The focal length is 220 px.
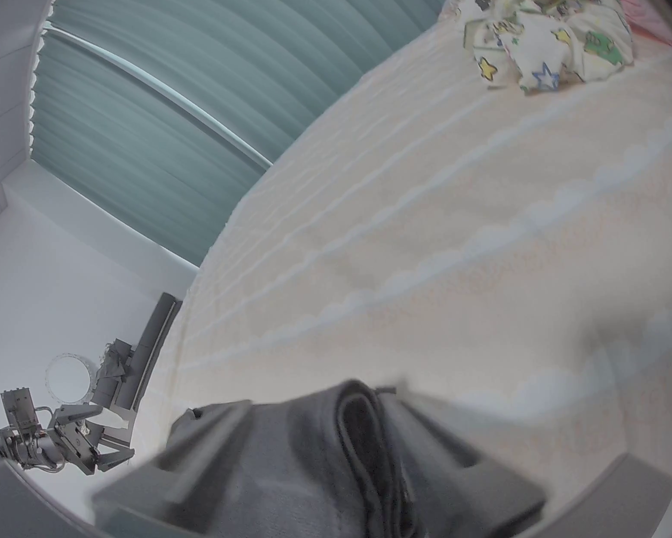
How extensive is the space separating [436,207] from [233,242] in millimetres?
635

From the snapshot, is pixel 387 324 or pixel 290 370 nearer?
pixel 387 324

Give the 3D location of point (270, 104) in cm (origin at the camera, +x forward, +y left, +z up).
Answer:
(118.0, 37.6, 103.2)

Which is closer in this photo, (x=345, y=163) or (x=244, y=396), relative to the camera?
(x=244, y=396)

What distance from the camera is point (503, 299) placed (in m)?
0.089

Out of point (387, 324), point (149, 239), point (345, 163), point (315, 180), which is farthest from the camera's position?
point (149, 239)

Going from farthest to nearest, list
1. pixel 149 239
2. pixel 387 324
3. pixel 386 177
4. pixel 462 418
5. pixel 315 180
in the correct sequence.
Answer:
1. pixel 149 239
2. pixel 315 180
3. pixel 386 177
4. pixel 387 324
5. pixel 462 418

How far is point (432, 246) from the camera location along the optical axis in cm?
13.4

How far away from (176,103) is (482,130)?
177.7cm

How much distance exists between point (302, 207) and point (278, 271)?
123 mm

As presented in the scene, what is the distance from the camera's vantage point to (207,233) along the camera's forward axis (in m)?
1.942

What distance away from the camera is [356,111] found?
47.7cm

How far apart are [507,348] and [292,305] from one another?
0.173 meters

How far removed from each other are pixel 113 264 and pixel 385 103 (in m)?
2.636

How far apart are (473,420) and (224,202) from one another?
199.8 centimetres

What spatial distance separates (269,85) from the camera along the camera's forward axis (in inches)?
43.04

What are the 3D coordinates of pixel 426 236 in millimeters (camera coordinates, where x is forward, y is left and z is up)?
(142, -59, 21)

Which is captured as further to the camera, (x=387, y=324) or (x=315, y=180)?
(x=315, y=180)

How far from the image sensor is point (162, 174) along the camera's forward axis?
1445 mm

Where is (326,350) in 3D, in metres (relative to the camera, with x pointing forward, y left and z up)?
(0.147, 0.006, -0.056)

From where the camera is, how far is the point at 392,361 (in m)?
0.111

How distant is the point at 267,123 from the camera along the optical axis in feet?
4.159

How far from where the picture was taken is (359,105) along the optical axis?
50.4 centimetres
